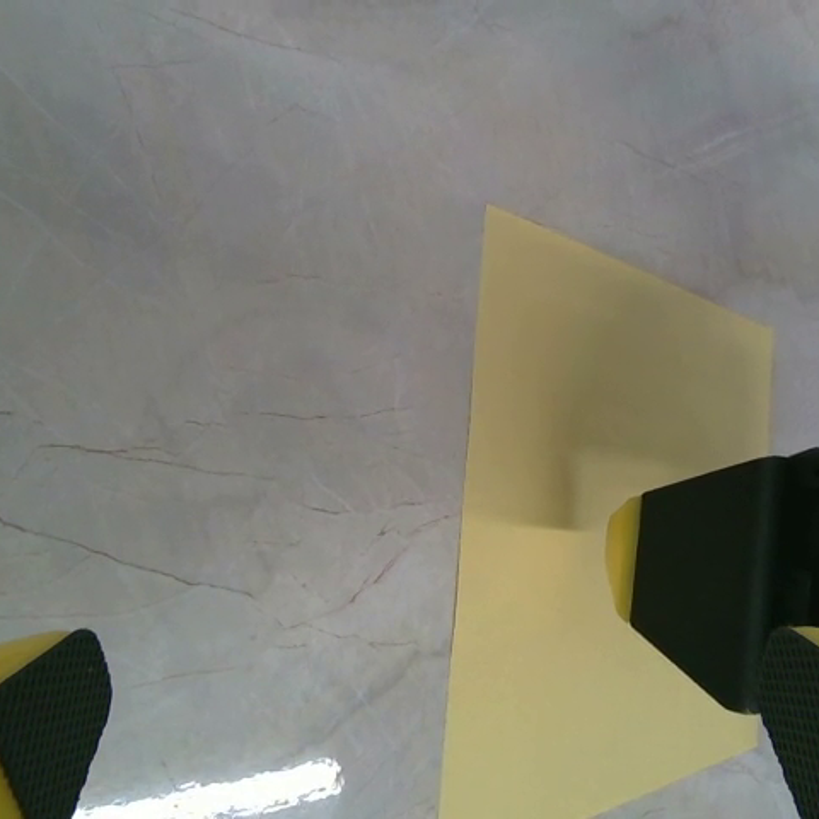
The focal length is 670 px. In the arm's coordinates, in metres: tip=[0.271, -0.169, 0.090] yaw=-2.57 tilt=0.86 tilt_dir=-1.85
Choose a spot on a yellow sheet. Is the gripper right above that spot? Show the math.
Yellow sheet: pixel (618, 384)
Going straight down, the gripper lands at: (211, 589)
Gap right in the image ≈ 0.150 m
Gap up in the image ≈ 0.054 m
Image right, in the arm's axes = (cos(yaw), sin(yaw)) = (cos(-2.57), sin(-2.57)) = (-0.841, -0.541)
Image up, in the arm's axes = (-sin(yaw), cos(yaw)) = (0.541, -0.841)
Move = gap right × image right + gap up × image up = 0.150 × (-0.841, -0.541) + 0.054 × (0.541, -0.841) = (-0.097, -0.127) m
Goal = tip + move = (0.271, -0.169) + (-0.097, -0.127) = (0.174, -0.296) m
Distance to move = √((-0.097)² + (-0.127)²) = 0.160 m
Lined up (within 0.02 m)? 0.160 ≥ 0.02, so no
